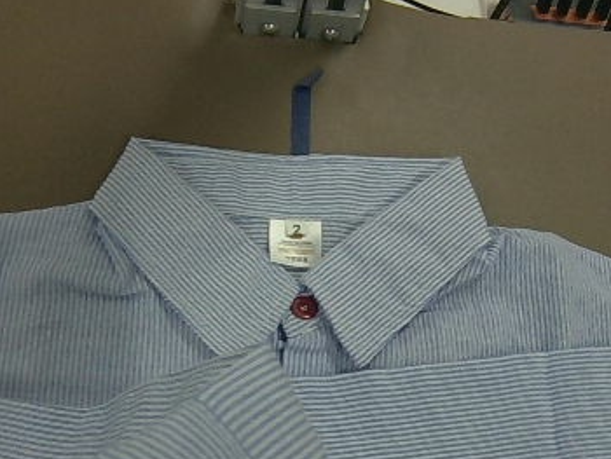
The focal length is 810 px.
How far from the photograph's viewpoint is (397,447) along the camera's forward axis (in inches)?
14.33

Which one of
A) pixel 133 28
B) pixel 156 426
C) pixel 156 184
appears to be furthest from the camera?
pixel 133 28

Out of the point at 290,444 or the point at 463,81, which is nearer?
the point at 290,444

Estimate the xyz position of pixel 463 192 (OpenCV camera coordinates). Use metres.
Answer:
(0.079, -0.018, 0.407)

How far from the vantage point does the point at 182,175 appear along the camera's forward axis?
15.99 inches

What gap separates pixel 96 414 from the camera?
0.352 m

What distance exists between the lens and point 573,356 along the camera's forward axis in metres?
0.394

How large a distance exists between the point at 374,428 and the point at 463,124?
0.578 ft

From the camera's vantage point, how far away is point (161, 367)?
0.365m

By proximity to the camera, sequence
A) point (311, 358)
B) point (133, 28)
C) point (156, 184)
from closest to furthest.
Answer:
point (311, 358)
point (156, 184)
point (133, 28)

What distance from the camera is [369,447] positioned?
1.188ft

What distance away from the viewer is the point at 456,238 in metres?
0.397

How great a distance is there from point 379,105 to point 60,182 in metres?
0.168

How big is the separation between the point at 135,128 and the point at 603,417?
0.271m

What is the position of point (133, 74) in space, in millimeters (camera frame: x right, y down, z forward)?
(-86, -78, 427)

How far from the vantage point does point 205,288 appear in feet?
1.259

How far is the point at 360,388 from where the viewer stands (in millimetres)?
373

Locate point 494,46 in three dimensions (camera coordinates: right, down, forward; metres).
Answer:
(0.109, -0.104, 0.470)

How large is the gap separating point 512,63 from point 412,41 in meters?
0.059

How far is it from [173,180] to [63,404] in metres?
0.118

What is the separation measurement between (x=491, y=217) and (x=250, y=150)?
12.9 centimetres

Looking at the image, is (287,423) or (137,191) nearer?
(287,423)

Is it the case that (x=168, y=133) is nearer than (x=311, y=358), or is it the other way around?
(x=311, y=358)
